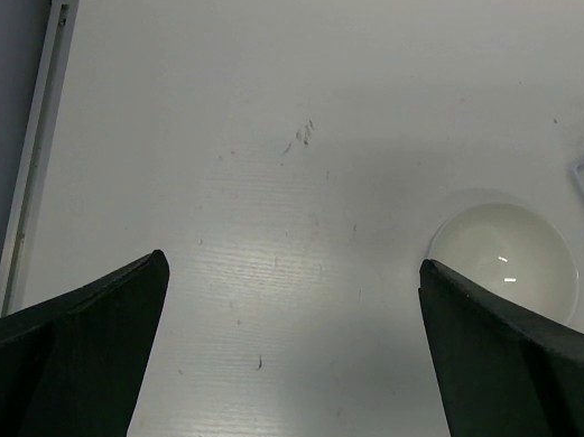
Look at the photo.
| direct distance the table at (232, 110)–the point at (49, 397) | 37.8 cm |
| Euclidean distance the point at (438, 146) to the point at (95, 387) | 38.4 cm |
| the point at (95, 387) depth (from camera) | 10.3 cm |
| the point at (123, 205) → the point at (158, 285) length | 30.3 cm |
| the point at (158, 285)-the point at (258, 276) closer to camera | The point at (158, 285) |
